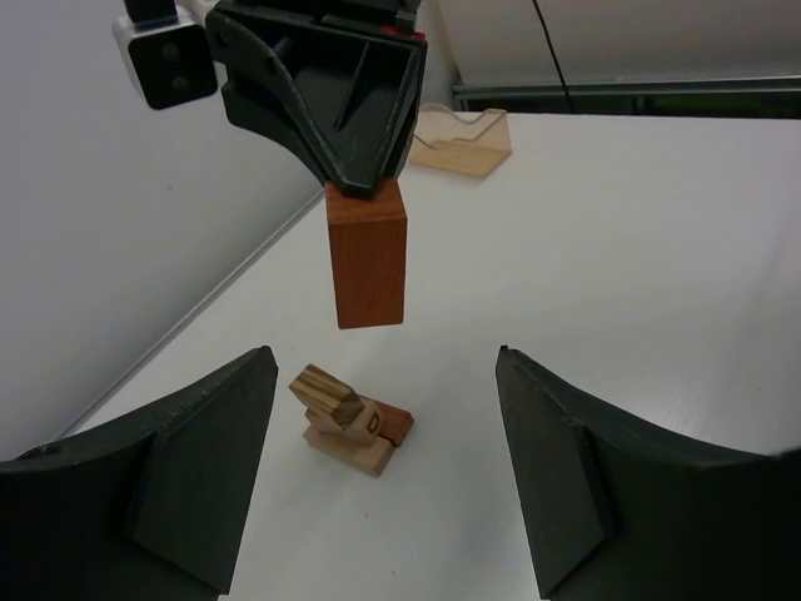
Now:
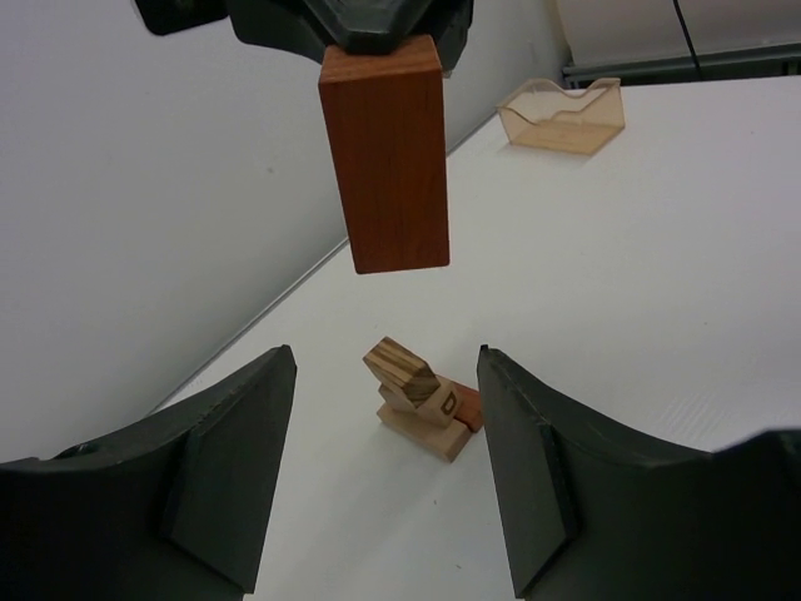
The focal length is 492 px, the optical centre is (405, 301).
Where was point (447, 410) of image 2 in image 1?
[372, 429]
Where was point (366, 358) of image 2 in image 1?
[291, 386]
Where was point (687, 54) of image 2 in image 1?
[558, 83]
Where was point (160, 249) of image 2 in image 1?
[49, 276]
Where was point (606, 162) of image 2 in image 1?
[497, 185]
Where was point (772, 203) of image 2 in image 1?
[631, 229]
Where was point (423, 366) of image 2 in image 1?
[349, 391]
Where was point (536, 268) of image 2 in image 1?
[442, 287]
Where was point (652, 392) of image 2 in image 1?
hidden
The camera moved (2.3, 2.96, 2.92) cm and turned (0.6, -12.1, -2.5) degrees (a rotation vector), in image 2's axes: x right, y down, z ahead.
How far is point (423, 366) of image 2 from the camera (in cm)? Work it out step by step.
In image 1: (349, 391)
Lens distortion: small
Corrected for the turn = (349, 391) rotated by (-0.6, 12.1, 2.5) degrees = (449, 396)
Disparity in y = 396 − 366 = 30 px
Pixels from centre = 396 − 301 = 95 px
Depth = (focal length × move down − pixels from centre × move ahead) / disparity = (492 × 2.96 − 95 × 2.92) / 30 = (1456.32 − 277.4) / 30 = 1178.92 / 30 = 39.3 cm
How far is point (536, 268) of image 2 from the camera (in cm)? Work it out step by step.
In image 1: (442, 287)
Lens distortion: small
Corrected for the turn = (442, 287) rotated by (-0.6, 12.1, 2.5) degrees = (550, 296)
Disparity in y = 296 − 268 = 28 px
Pixels from centre = 296 − 301 = -5 px
Depth = (focal length × move down − pixels from centre × move ahead) / disparity = (492 × 2.96 − (-5) × 2.92) / 28 = (1456.32 − (-14.6)) / 28 = 1470.92 / 28 = 52.5 cm
